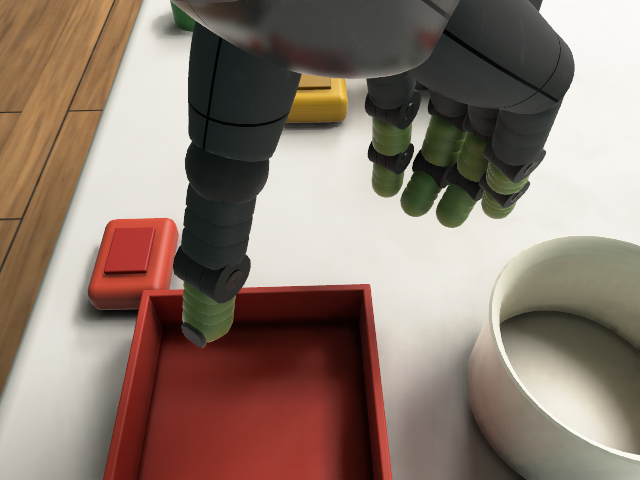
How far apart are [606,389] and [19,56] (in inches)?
82.37

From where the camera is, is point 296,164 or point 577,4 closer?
point 296,164

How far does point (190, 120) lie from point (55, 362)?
187 mm

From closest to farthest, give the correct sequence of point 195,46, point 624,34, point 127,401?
point 195,46
point 127,401
point 624,34

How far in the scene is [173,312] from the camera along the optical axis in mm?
265

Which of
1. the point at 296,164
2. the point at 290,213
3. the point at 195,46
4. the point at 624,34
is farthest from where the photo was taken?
the point at 624,34

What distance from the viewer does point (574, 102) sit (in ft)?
1.324

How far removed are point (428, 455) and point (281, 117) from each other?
17.3cm

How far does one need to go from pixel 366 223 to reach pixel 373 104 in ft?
0.416

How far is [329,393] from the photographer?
0.821 feet

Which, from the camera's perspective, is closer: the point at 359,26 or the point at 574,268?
the point at 359,26

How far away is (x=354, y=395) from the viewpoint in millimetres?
250

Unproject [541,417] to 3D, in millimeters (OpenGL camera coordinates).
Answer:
(81, -65, -199)

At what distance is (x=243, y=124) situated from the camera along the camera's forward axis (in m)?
0.132

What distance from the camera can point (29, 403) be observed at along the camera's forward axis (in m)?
0.256

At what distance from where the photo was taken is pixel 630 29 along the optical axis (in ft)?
1.541

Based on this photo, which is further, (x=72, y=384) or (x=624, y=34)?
(x=624, y=34)

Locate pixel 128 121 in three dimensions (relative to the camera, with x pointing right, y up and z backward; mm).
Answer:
(-138, 85, -390)

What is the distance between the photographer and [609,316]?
0.894 ft

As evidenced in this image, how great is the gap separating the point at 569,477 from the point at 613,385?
0.066 meters

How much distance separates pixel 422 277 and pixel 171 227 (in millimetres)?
143

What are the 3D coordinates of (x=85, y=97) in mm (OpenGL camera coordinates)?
(-736, 447, -1703)

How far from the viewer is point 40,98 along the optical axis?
170.0 centimetres
